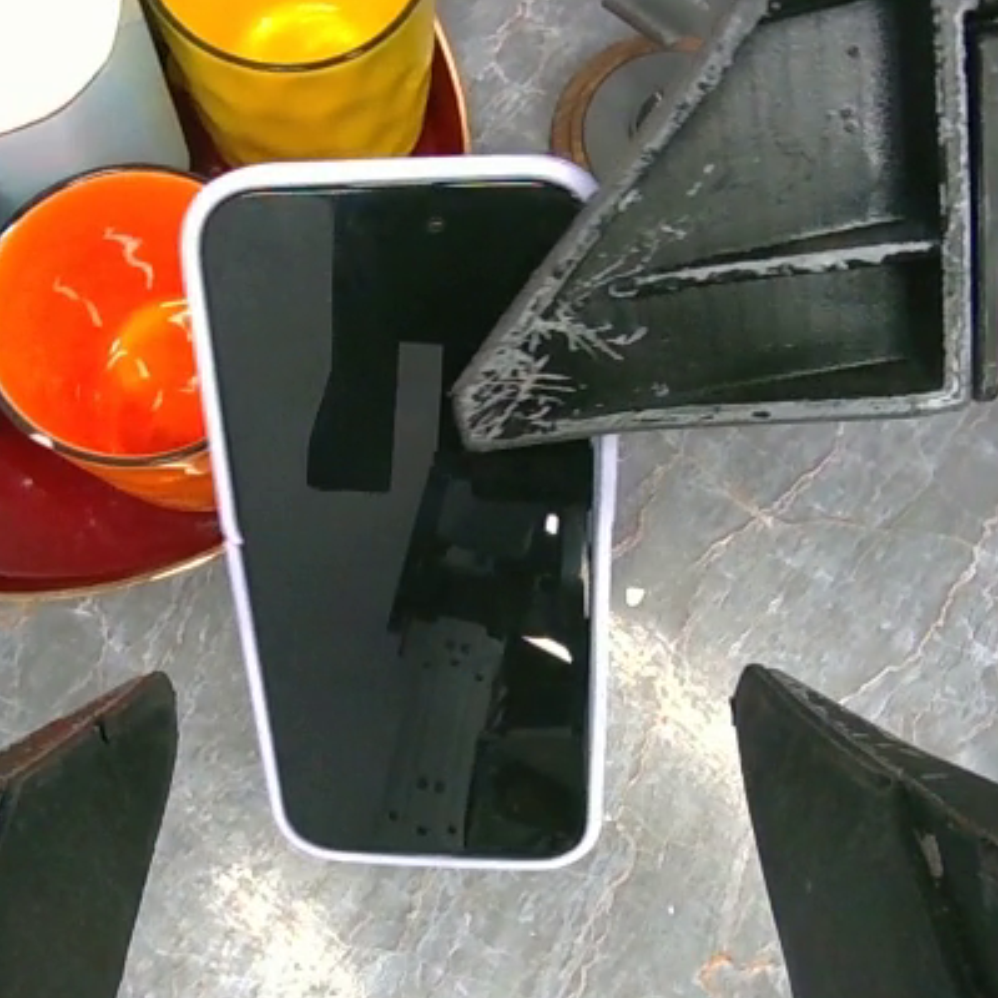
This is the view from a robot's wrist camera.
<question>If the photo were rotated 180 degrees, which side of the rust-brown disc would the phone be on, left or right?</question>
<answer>Right.</answer>
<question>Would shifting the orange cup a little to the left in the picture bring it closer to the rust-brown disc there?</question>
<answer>No.</answer>
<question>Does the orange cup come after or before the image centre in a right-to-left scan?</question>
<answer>After.</answer>
